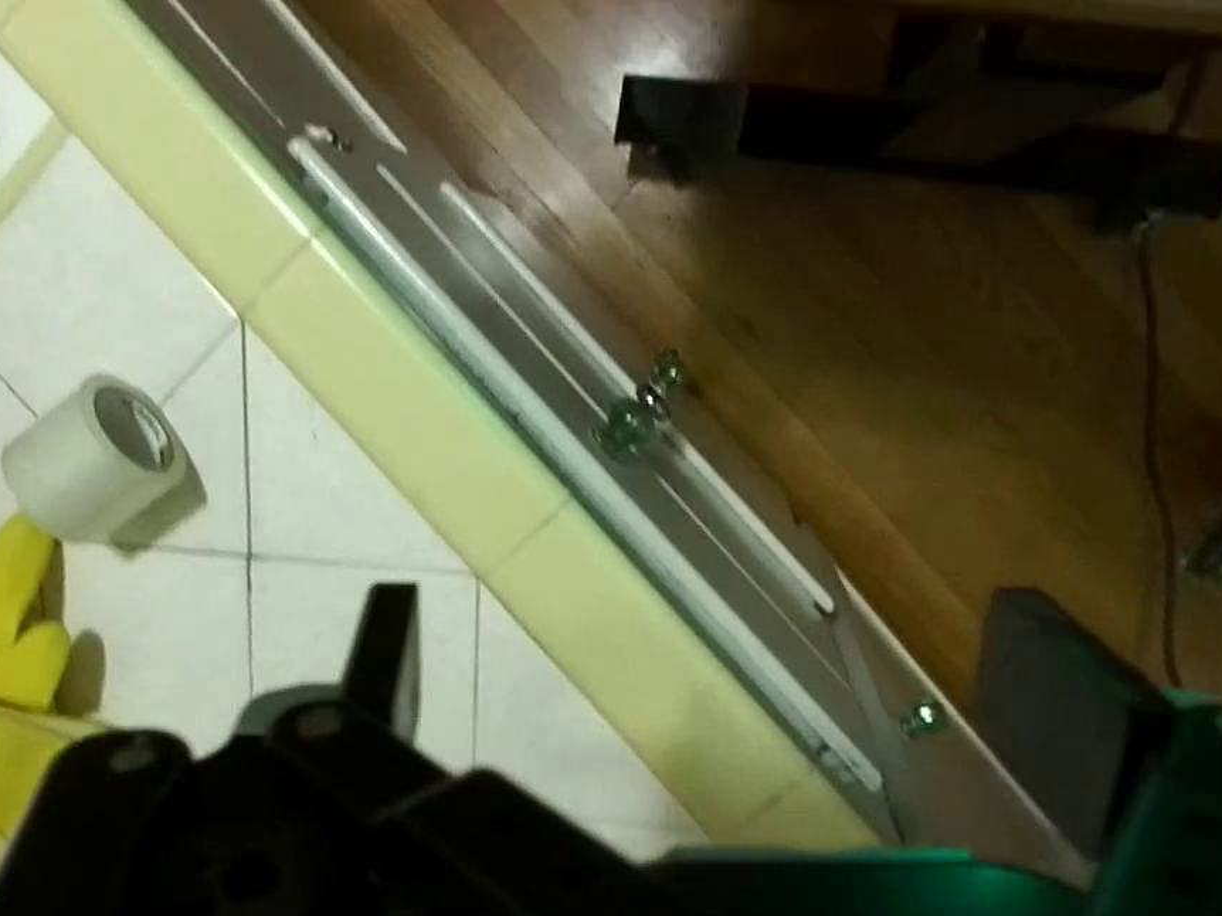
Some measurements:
Input: Moving sideways at a steady speed, the tape roll would exit the picture quickest by heading which way, right or left? Format: JSON
Output: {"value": "left"}
Input: Hit the tape roll sideways toward the nearest side edge of the frame. Which way is that, left or right? Format: JSON
Output: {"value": "left"}
